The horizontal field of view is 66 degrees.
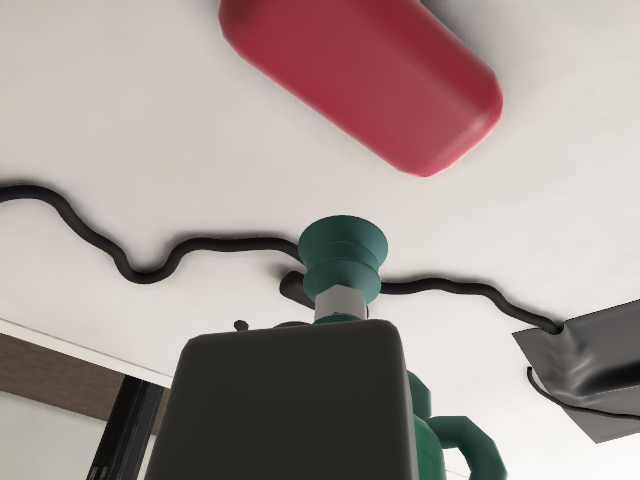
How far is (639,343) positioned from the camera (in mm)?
546

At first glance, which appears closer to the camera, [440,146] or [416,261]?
[440,146]

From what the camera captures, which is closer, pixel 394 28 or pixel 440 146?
pixel 394 28

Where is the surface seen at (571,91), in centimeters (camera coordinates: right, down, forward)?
(17.8, -10.5, 34.6)

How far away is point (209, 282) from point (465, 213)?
26.4 centimetres

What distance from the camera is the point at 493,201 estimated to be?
0.418 m

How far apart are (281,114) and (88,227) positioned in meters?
0.223

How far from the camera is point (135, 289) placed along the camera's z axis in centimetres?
52.3

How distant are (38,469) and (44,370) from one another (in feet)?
1.483

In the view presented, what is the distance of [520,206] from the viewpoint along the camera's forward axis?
0.420 meters

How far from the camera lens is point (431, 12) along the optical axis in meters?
0.314

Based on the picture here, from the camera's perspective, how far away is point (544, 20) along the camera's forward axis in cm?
31.4

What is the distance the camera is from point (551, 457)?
2.495 ft

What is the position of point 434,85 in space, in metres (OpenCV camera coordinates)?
(0.067, -0.091, 0.287)

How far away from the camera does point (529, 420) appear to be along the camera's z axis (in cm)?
68.2

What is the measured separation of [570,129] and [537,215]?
0.085m

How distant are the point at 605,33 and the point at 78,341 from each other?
61.4 cm

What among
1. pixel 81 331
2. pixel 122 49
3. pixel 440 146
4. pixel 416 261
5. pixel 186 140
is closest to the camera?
pixel 440 146

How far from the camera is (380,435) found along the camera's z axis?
54mm

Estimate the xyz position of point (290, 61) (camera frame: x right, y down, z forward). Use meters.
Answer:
(-0.017, -0.102, 0.280)

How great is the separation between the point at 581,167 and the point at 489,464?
0.367 meters

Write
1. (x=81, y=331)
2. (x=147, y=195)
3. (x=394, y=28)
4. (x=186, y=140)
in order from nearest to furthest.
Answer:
1. (x=394, y=28)
2. (x=186, y=140)
3. (x=147, y=195)
4. (x=81, y=331)

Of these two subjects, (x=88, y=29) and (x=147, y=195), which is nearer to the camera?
(x=88, y=29)
